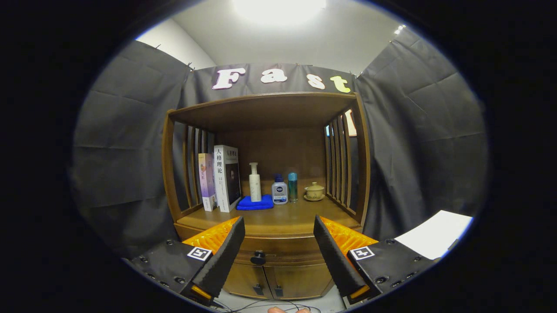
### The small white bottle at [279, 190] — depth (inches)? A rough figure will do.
20 in

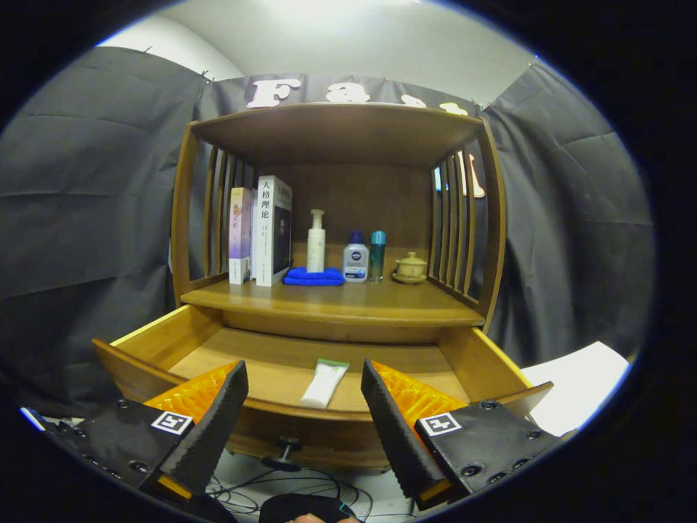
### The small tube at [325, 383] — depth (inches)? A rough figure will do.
11 in

